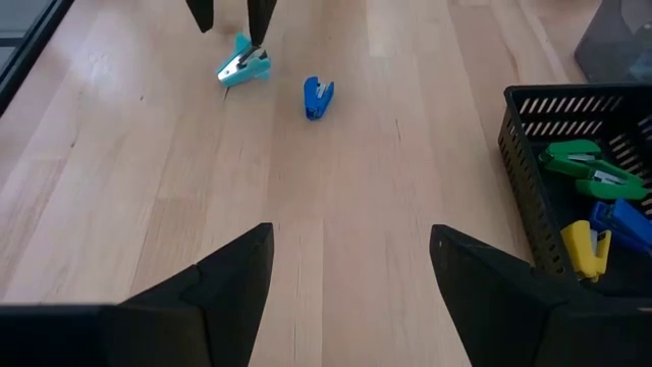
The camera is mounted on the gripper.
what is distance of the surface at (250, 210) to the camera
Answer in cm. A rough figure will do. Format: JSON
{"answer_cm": 27}
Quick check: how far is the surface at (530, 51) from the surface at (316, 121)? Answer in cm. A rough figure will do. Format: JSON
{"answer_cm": 24}
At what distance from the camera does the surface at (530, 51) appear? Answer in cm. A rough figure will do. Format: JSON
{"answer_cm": 34}
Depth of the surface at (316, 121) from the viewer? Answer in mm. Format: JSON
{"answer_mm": 308}
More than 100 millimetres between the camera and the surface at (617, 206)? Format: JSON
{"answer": true}
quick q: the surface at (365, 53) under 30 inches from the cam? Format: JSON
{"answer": true}
